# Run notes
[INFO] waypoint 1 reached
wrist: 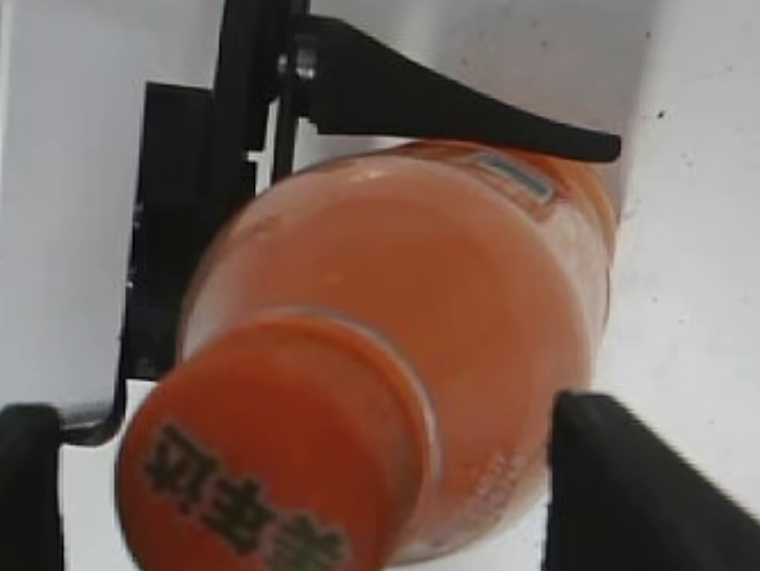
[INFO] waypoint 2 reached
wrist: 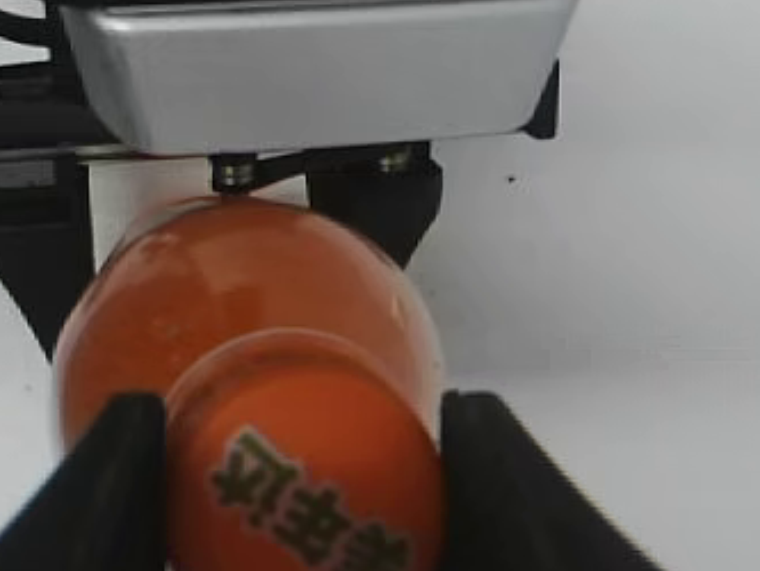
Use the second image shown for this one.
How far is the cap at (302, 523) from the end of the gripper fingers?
0.013 m
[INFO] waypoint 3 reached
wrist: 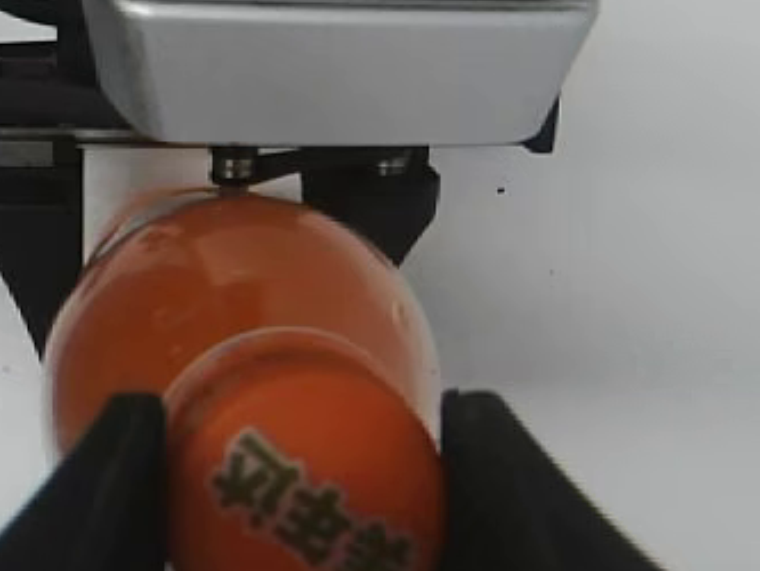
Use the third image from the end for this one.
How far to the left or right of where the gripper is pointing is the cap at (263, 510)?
0.004 m to the left
